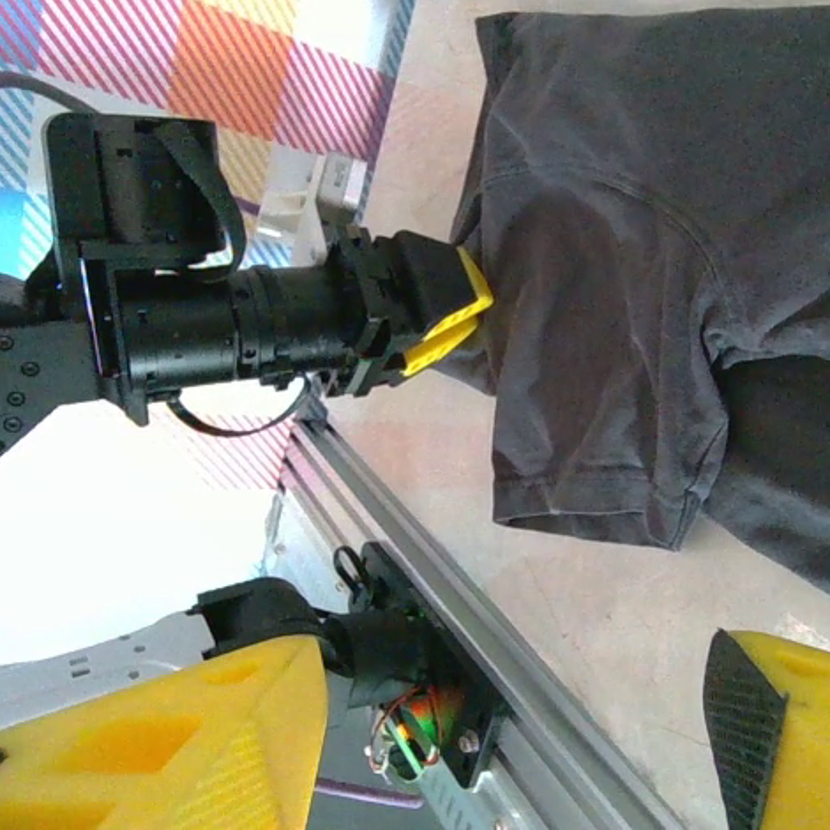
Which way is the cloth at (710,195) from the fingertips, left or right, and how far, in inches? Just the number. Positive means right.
3.4
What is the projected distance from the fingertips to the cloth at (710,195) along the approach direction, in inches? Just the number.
9.5
